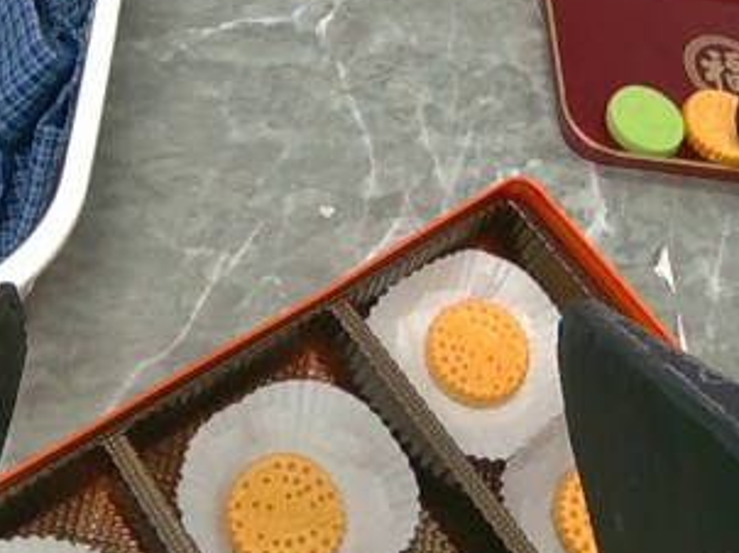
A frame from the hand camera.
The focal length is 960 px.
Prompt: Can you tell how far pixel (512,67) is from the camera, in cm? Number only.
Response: 54

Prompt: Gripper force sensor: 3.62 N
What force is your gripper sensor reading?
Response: 3.62 N

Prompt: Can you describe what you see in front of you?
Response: A divided box holding round orange cookies in white paper cups sits on a grey marbled surface, with a dark red tray and a white container of blue checked cloth nearby.

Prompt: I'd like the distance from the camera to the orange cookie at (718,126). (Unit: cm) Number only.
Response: 53

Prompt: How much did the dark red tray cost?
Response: Can't tell from the photo.

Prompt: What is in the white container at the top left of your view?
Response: It is a dark blue checked cloth.

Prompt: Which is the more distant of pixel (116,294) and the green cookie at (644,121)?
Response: green cookie at (644,121)

